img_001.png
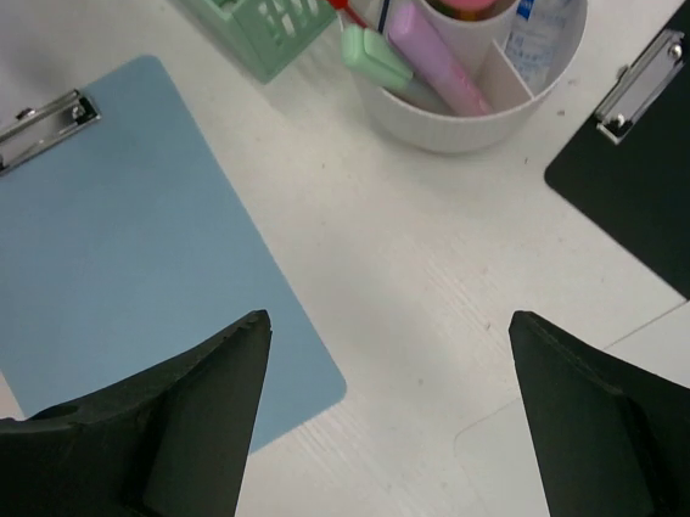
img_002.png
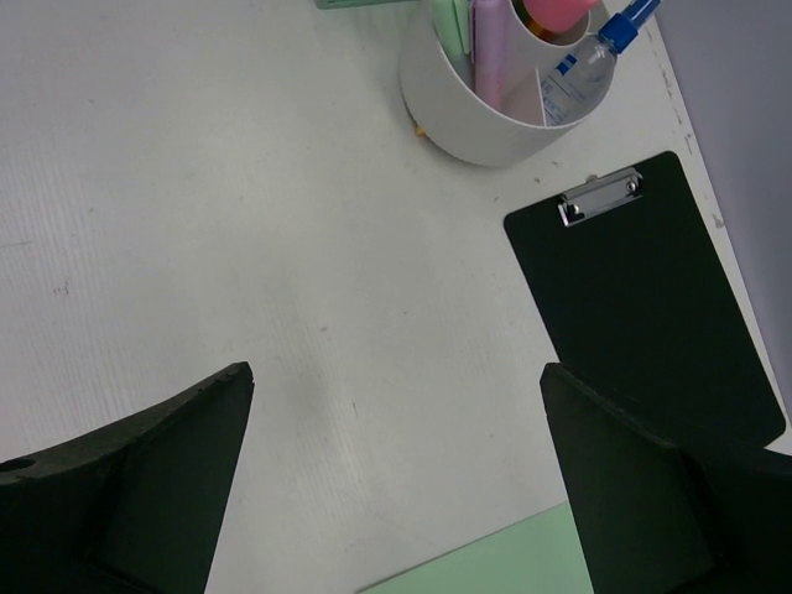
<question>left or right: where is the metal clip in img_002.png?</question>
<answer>right</answer>
